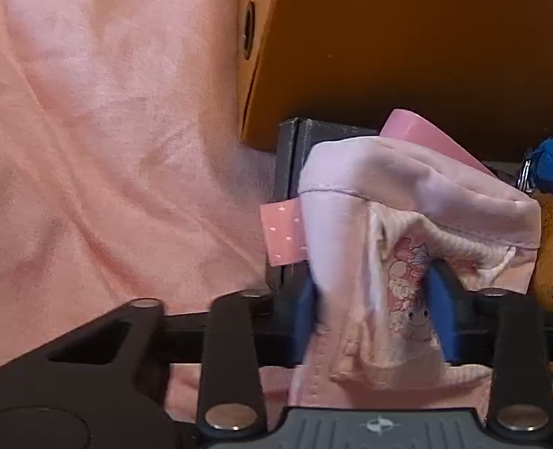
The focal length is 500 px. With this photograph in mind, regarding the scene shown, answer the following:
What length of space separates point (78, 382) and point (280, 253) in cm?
9.3

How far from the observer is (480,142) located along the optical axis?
9.88 inches

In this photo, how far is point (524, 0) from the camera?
16.4 cm

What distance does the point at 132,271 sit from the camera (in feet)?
0.662

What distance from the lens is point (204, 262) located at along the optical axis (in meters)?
0.211

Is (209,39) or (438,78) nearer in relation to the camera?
(438,78)

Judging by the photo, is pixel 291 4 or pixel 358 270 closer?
pixel 358 270

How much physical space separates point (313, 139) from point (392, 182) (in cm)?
6.7

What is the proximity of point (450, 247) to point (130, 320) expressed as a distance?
102 mm

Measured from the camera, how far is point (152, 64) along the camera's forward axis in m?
0.243

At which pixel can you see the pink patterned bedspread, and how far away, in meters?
[43, 56], 0.232 meters

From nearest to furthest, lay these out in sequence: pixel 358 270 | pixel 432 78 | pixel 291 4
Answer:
pixel 358 270, pixel 291 4, pixel 432 78

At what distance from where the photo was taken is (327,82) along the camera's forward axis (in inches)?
8.04

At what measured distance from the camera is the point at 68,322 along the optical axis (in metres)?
0.174

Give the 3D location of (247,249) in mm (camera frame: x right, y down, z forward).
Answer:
(-13, 11, 220)

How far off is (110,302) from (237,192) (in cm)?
8.0

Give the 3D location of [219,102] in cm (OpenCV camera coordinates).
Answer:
(-3.0, -6.1, 24.9)

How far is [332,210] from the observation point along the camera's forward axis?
143 millimetres
